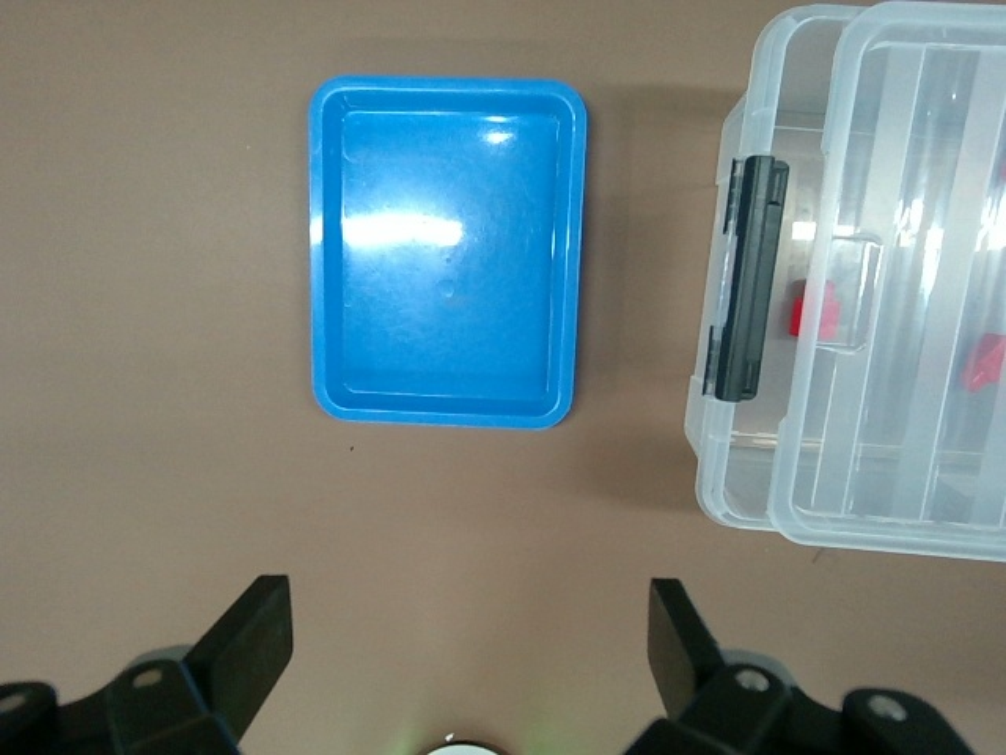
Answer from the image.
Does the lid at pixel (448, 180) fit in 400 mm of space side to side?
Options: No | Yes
Yes
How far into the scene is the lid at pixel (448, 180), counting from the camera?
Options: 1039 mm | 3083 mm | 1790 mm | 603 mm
603 mm
